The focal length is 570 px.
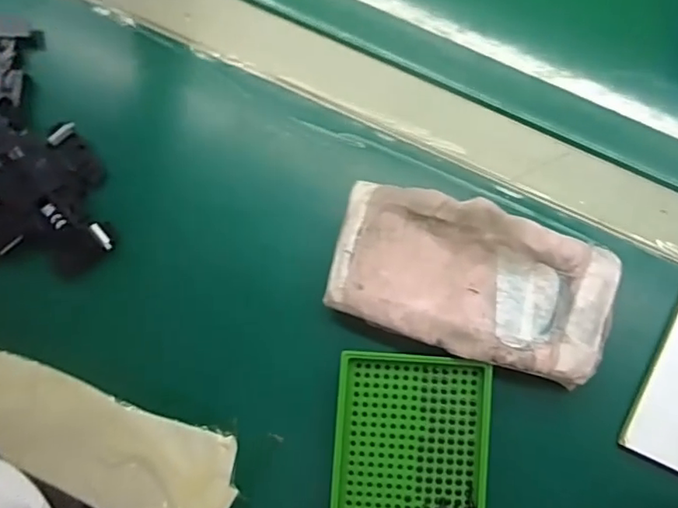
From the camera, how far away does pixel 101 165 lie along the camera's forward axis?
1.333ft

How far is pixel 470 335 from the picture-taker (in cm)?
32.3

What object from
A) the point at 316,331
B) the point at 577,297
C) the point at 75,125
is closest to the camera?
the point at 577,297

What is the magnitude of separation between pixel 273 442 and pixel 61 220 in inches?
7.66

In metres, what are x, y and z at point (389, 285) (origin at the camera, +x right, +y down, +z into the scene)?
(0.032, 0.020, 0.341)

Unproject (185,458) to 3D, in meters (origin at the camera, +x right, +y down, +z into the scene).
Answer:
(-0.095, 0.131, 0.368)

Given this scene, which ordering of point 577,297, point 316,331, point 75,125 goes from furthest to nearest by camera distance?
point 75,125
point 316,331
point 577,297

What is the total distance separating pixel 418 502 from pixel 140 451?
17.9 cm

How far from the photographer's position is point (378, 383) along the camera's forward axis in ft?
1.14

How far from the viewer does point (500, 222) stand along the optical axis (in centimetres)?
32.7

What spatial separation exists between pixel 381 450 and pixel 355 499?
3.3 centimetres

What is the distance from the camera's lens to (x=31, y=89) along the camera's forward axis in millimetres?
416

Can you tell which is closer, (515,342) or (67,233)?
(515,342)

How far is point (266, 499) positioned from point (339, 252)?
16.4 centimetres

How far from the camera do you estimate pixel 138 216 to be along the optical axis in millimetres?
399

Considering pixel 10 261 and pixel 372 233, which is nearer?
pixel 372 233

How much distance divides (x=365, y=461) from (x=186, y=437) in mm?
115

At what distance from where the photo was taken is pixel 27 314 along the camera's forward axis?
1.337 feet

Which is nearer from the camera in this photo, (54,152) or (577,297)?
(577,297)

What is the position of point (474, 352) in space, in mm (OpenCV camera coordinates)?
(79, 57, 320)

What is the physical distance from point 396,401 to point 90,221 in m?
0.23

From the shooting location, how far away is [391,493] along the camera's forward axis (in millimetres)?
338

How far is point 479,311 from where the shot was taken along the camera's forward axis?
33.8 centimetres
